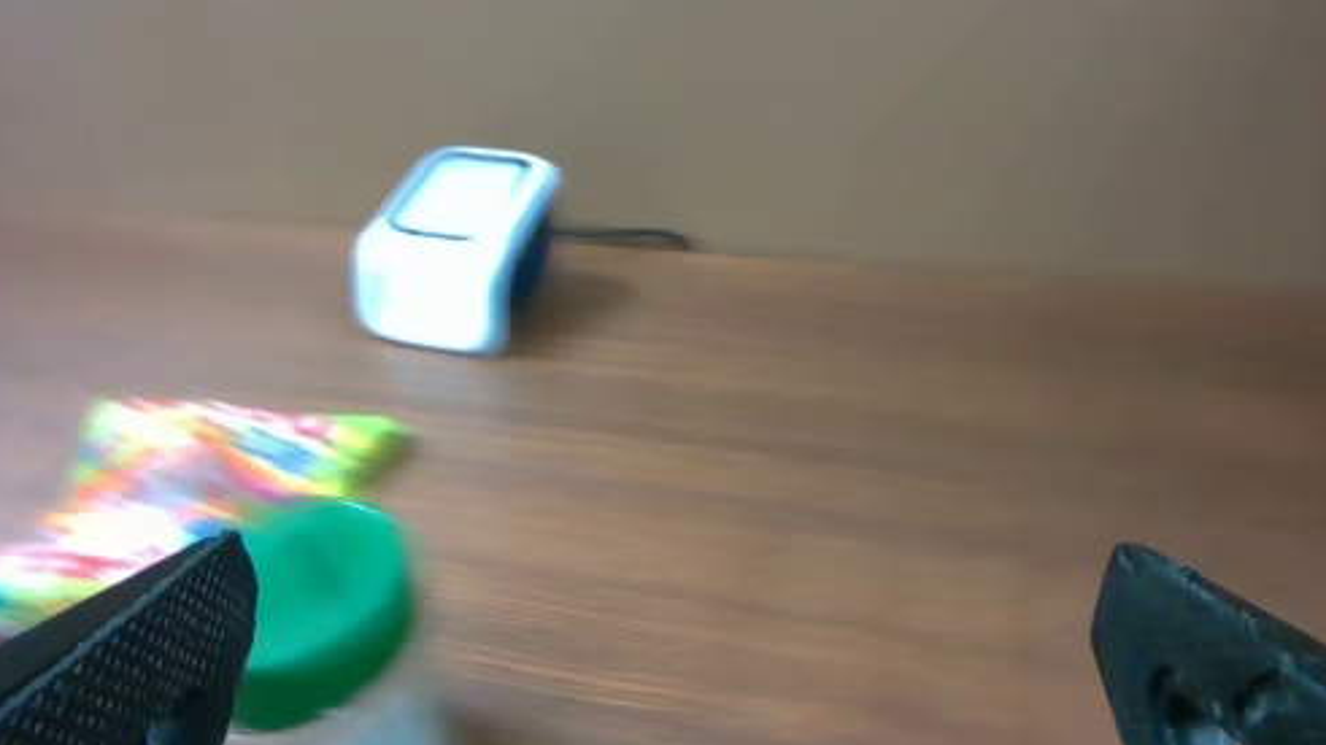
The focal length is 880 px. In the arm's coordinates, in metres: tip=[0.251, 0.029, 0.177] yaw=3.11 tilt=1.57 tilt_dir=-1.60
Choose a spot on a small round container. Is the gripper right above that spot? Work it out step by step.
Small round container: at (338, 686)
Going straight down, the gripper lands: below the image
Gap right in the image ≈ -0.086 m
Gap up in the image ≈ 0.083 m
Image right, in the arm's axes = (cos(yaw), sin(yaw)) = (cos(3.11), sin(3.11)) = (-1.000, 0.032)
Image up, in the arm's axes = (-sin(yaw), cos(yaw)) = (-0.032, -1.000)
Move = gap right × image right + gap up × image up = -0.086 × (-1.000, 0.032) + 0.083 × (-0.032, -1.000) = (0.083, -0.086) m
New position = tip + move = (0.251, 0.029) + (0.083, -0.086) = (0.334, -0.057) m
Length of the move = √(0.083² + (-0.086)²) = 0.120 m
Lined up (within 0.02 m)? 0.120 ≥ 0.02, so no
